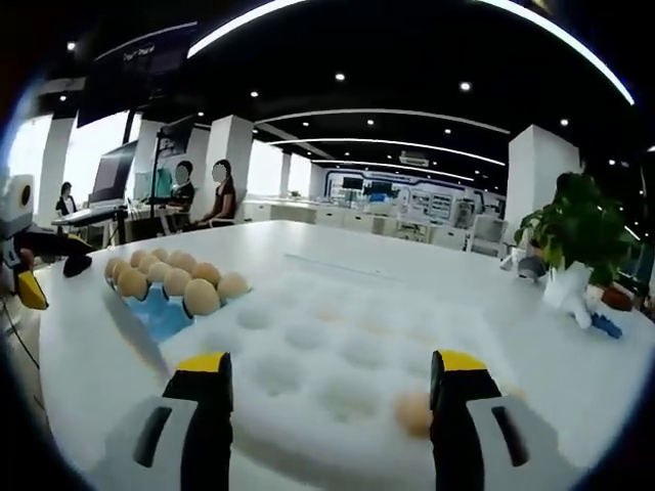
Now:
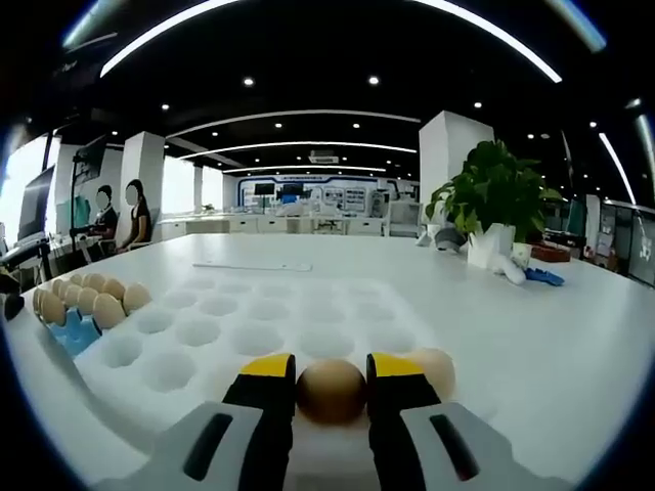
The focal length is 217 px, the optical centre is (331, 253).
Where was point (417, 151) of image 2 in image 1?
[505, 165]
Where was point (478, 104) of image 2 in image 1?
[565, 122]
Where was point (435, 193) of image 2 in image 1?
[526, 219]
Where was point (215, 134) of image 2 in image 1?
[306, 124]
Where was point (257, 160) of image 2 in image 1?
[347, 153]
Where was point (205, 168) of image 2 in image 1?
[294, 155]
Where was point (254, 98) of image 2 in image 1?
[345, 93]
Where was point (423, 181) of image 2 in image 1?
[509, 197]
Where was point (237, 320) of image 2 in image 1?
[341, 328]
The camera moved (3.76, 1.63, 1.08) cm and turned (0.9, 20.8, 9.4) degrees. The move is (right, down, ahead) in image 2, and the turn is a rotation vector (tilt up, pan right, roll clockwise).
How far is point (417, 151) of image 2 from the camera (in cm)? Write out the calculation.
Same point in image 1: (505, 165)
Lens distortion: too large to triangulate
Depth ≈ 510.3 cm
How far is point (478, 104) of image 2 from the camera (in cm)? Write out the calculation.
Same point in image 1: (565, 122)
Lens distortion: too large to triangulate
Depth ≈ 213.6 cm
